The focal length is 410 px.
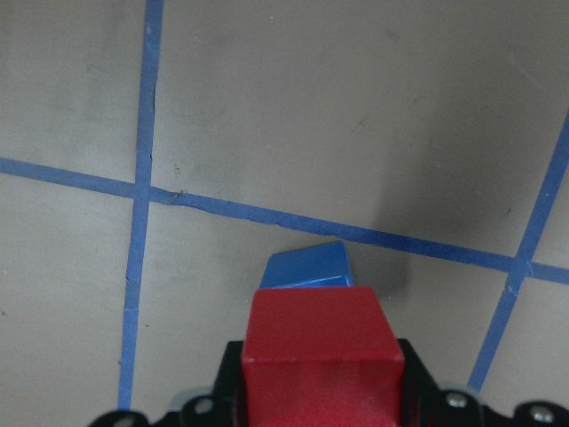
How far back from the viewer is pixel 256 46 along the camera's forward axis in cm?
22.8

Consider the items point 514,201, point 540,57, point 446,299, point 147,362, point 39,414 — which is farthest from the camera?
point 39,414

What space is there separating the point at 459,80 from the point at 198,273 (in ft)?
0.634

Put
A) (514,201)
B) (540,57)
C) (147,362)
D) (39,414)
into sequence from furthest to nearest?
(39,414) → (147,362) → (514,201) → (540,57)

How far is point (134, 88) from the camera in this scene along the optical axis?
0.788 ft

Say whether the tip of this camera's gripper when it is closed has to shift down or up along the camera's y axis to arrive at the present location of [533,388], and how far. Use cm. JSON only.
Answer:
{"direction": "down", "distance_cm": 5.9}

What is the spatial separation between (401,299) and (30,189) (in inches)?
9.71

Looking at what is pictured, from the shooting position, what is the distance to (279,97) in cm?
23.5

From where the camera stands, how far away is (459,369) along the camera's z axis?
0.899ft

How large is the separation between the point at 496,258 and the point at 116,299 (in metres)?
0.246

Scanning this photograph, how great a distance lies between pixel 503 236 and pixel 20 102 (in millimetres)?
301

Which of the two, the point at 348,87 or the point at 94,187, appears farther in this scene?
the point at 94,187

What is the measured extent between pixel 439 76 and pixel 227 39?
0.387 feet

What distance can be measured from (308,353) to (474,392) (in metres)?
0.204

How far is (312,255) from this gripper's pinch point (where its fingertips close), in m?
0.089

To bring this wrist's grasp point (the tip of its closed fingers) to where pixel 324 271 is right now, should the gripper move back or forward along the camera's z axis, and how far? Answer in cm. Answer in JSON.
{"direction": "forward", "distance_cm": 5.9}

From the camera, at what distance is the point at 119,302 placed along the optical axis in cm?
28.1

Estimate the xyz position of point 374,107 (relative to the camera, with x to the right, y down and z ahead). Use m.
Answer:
(0.050, -0.060, 0.232)

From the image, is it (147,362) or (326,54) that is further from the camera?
(147,362)

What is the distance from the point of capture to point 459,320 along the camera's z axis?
0.264 metres

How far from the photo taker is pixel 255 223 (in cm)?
25.7

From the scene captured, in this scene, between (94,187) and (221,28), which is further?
(94,187)

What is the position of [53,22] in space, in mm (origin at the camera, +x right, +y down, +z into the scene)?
(-132, -108, 233)

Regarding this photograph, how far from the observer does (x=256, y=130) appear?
0.241 m

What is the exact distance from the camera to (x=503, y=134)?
0.230 metres

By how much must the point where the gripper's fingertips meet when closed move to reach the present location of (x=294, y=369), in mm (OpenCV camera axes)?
(-9, -9, -30)

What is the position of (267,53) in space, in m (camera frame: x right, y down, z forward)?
(-0.011, -0.088, 0.229)
